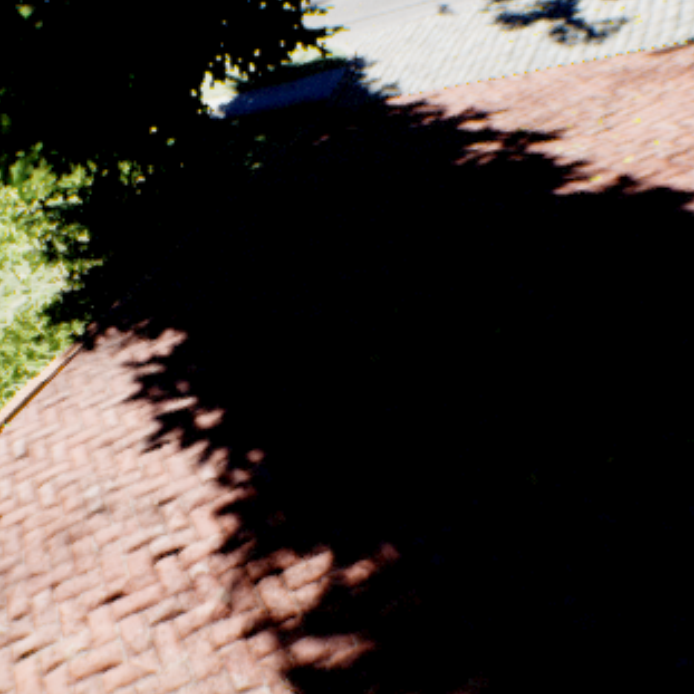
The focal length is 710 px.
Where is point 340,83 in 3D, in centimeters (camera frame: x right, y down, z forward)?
(-25, -455, 1292)

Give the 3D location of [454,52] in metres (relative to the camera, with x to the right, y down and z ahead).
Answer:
(1.58, -4.73, 12.39)

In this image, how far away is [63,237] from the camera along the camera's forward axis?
9.74 metres

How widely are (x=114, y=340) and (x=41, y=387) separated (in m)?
0.90

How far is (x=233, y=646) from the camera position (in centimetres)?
371

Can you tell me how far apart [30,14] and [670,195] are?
7.90m

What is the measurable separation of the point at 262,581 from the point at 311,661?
0.63 m

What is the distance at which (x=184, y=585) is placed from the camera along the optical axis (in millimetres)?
4130

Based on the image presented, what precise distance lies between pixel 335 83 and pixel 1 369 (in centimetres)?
823

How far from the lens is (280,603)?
3.88 meters

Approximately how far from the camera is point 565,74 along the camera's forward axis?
10393mm

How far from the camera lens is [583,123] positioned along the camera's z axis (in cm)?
871

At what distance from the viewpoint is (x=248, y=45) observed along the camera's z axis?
933 centimetres

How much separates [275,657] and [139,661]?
0.80m

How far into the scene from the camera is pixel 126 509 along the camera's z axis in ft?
15.8

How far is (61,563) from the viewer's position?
4518 millimetres

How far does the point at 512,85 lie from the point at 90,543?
8701mm

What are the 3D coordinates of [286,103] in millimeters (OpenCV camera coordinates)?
(-1195, -4305, 13039)
